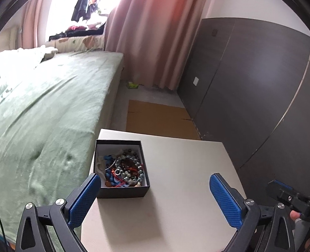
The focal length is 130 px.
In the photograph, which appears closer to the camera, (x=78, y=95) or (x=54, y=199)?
(x=54, y=199)

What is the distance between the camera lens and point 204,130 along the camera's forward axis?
1124 mm

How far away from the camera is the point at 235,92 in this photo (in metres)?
0.771

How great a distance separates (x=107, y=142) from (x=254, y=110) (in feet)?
2.585

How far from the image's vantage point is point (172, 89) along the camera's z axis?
173.1 centimetres

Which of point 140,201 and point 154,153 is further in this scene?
point 154,153

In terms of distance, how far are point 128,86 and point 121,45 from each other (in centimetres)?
55.9

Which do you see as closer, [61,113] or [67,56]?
[61,113]

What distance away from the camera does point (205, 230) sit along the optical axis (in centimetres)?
20.4

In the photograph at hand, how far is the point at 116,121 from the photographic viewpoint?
3.544ft

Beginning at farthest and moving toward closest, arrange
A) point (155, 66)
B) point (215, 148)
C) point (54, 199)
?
point (155, 66) → point (215, 148) → point (54, 199)

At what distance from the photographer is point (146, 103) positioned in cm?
140.6

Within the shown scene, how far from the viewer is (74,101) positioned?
0.446m

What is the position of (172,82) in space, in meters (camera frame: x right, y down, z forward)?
(0.226, -0.581, 1.667)

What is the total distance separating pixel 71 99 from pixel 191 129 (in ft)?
3.497

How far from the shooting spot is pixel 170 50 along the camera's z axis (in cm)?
136.6

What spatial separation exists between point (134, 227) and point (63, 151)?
25.1 centimetres

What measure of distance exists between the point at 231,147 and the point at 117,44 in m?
1.574

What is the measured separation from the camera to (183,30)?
1212 millimetres

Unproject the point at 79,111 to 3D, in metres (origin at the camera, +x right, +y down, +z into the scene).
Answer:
(-0.270, -0.056, 0.409)

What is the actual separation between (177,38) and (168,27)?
0.578 ft

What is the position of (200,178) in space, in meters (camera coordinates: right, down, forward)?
(0.125, 0.141, 0.317)

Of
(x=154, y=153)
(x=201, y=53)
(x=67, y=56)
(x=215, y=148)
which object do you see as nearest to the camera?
(x=154, y=153)
